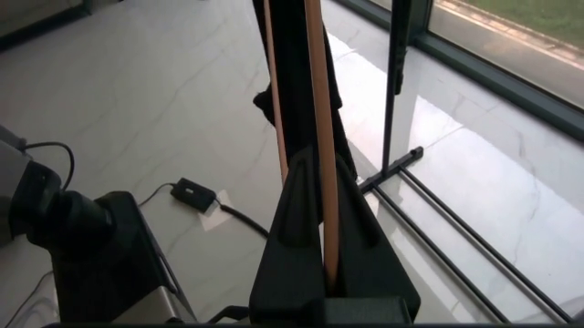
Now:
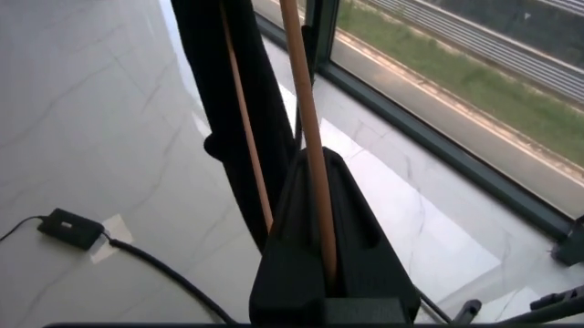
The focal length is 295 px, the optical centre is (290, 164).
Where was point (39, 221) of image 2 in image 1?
[171, 188]
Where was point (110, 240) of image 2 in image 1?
[221, 205]
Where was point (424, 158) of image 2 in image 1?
[543, 134]
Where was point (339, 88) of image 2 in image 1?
[438, 61]
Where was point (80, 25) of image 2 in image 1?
[195, 23]
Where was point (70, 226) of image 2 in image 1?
[192, 192]
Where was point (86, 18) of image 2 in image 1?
[199, 17]
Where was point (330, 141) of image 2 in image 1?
[422, 119]
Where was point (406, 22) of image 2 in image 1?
out of view
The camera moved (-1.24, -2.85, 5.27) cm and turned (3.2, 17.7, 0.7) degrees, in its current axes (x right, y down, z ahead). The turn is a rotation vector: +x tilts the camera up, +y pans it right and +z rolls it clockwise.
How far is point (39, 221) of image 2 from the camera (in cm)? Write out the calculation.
Match in image 1: (171, 188)
Lens distortion: small
Corrected for the turn = (171, 188) rotated by (-3.2, -17.7, -0.7) degrees = (44, 214)
Disparity in y = 214 - 221 = -7 px, too small to triangulate
Depth by eye: about 107.8 cm
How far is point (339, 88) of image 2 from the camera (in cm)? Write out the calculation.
Match in image 1: (438, 61)
Lens distortion: small
Corrected for the turn = (438, 61) rotated by (-3.2, -17.7, -0.7) degrees = (334, 87)
Disparity in x = 334 - 339 = -5 px, too small to triangulate
Depth by eye: about 161.7 cm
